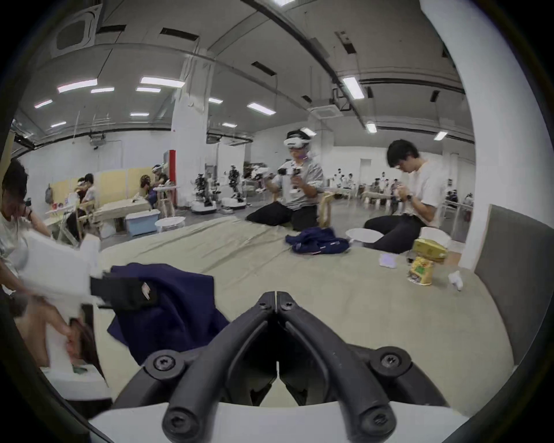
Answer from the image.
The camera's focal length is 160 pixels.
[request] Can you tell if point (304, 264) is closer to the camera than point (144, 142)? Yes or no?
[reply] Yes
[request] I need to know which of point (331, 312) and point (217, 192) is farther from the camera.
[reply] Point (217, 192)
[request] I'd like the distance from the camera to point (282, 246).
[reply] 0.86 m
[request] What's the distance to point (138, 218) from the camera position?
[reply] 2.07 m
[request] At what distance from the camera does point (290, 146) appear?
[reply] 1.31 m
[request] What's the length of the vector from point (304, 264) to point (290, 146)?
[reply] 1.04 m
